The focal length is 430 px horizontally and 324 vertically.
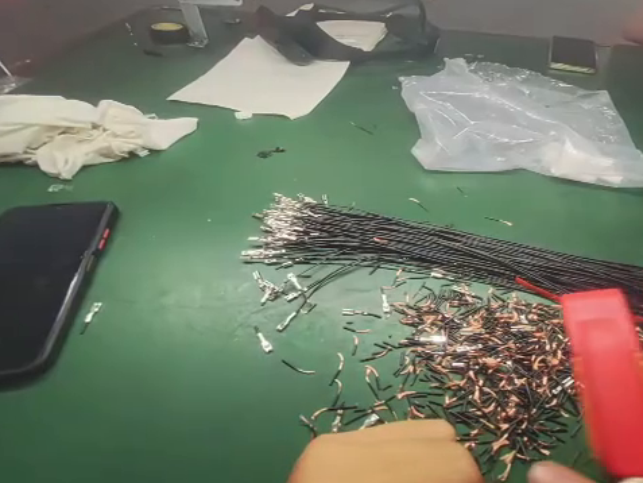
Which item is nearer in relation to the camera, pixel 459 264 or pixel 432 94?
pixel 459 264

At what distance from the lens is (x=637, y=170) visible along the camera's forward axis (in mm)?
338

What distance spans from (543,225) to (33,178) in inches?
18.17

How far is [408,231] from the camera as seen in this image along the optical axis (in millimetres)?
339

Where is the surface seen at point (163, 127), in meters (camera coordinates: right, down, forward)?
(-0.159, -0.159, 0.469)

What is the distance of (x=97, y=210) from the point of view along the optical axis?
1.253 ft

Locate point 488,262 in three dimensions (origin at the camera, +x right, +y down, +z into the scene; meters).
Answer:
(0.128, 0.023, 0.315)

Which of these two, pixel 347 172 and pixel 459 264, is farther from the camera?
pixel 347 172

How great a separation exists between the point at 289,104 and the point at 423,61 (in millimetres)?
242

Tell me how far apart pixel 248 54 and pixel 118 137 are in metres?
0.303

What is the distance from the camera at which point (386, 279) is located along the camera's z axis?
1.059 feet

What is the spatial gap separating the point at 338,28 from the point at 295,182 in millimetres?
454

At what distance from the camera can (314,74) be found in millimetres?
554

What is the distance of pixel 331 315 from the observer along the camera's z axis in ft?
1.011

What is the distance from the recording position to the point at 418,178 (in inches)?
15.81

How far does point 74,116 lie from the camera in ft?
1.436

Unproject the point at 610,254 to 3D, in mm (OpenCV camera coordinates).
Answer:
(236, 17, 314)

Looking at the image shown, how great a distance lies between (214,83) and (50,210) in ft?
0.966

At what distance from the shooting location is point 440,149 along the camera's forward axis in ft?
1.299

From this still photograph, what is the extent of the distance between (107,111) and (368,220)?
0.303 m
